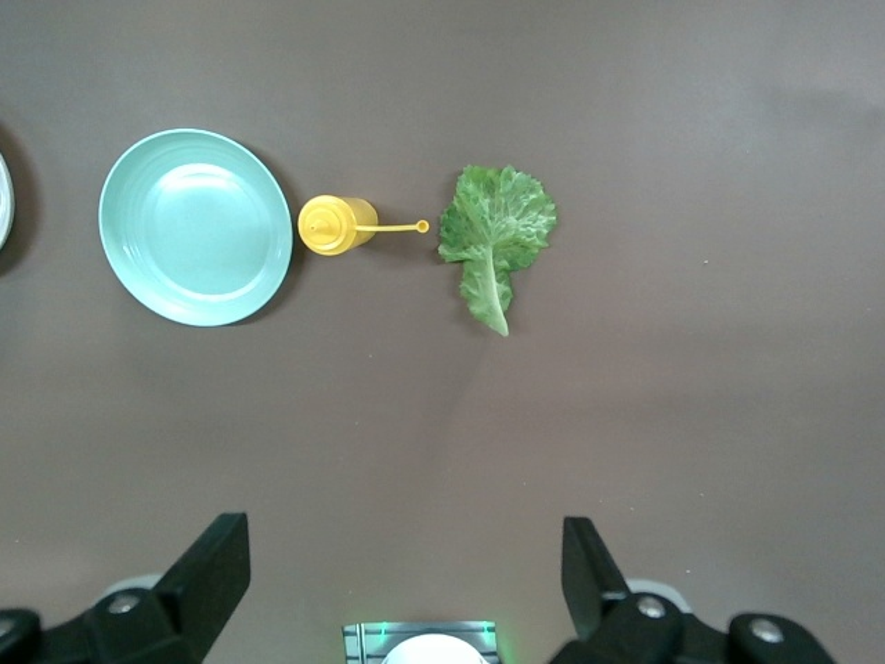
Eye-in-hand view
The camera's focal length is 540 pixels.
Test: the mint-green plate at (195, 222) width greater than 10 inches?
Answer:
Nope.
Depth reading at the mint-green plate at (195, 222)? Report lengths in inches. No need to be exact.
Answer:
22
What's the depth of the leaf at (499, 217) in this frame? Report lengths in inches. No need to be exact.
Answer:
22
